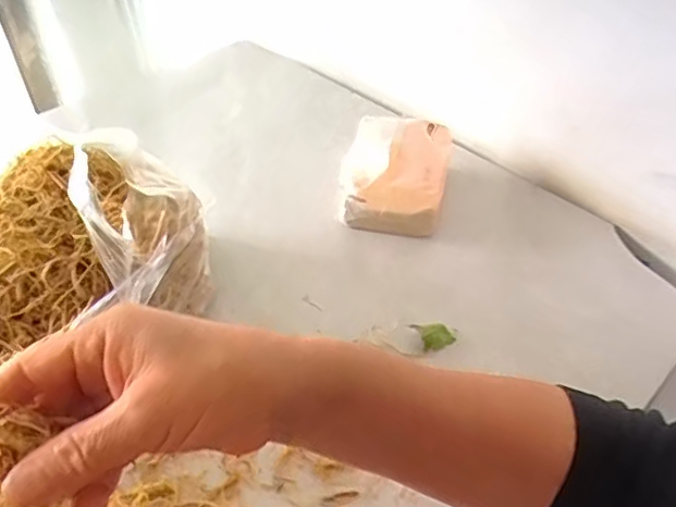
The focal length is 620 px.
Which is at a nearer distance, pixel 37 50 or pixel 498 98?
pixel 498 98

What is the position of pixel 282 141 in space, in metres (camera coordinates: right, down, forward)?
(-0.063, -0.127, 0.713)

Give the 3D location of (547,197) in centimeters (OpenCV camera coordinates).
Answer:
(22.1, -5.9, 64.7)

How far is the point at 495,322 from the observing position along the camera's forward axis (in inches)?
20.60

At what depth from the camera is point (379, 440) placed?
0.296 meters

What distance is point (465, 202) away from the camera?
62.7 cm

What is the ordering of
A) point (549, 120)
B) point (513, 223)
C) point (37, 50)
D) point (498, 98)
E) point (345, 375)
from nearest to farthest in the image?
point (345, 375) < point (513, 223) < point (549, 120) < point (498, 98) < point (37, 50)

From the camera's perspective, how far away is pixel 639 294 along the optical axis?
0.546m

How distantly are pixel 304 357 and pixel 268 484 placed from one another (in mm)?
180

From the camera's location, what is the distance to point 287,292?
542 millimetres

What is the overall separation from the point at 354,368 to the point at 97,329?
0.112 meters

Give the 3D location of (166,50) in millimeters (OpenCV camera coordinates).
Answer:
(-335, -397, 1238)

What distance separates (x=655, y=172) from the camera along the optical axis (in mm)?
537

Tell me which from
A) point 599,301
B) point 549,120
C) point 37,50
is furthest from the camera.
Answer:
point 37,50

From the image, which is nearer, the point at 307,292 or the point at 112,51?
the point at 307,292

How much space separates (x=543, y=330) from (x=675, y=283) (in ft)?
0.518

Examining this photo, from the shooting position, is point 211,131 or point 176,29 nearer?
point 211,131

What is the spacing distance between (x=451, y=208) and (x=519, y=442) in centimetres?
32.7

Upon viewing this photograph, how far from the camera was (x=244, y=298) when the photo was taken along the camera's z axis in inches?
21.17

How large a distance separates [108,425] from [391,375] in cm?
12.4

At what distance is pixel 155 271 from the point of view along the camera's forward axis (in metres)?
0.449

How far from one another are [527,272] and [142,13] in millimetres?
977

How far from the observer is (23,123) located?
1.486 meters
